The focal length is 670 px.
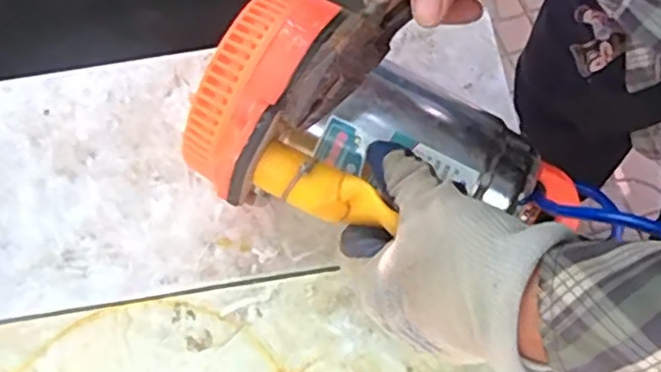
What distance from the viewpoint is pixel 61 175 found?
523 mm

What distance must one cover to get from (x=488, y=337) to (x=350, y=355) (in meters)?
0.195

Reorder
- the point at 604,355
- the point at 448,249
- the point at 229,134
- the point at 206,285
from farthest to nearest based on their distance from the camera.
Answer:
the point at 206,285 > the point at 229,134 > the point at 448,249 > the point at 604,355

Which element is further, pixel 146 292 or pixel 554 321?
pixel 146 292

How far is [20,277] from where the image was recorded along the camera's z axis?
1.655 feet

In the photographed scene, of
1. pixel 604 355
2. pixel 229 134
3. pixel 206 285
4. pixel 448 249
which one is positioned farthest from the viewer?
pixel 206 285

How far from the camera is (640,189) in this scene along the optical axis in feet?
3.897

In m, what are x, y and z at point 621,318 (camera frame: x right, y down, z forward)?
(0.112, 0.051, 0.257)

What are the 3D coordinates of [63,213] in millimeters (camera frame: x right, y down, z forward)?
(-199, 20, 515)

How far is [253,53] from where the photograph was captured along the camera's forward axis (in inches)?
15.01

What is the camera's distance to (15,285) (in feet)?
1.648

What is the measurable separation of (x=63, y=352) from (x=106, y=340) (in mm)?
31

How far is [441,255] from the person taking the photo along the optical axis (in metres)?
0.309

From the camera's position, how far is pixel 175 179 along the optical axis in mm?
515

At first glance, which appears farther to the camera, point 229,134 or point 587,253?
point 229,134

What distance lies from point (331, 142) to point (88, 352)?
0.236 m

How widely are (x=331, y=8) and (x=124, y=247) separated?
0.773 feet

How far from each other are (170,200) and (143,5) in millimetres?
606

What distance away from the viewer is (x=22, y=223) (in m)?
0.515

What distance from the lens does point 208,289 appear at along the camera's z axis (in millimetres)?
489

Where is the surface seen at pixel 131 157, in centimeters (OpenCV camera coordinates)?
(-15.3, -2.3, 52.5)

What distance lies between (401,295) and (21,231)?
0.328m
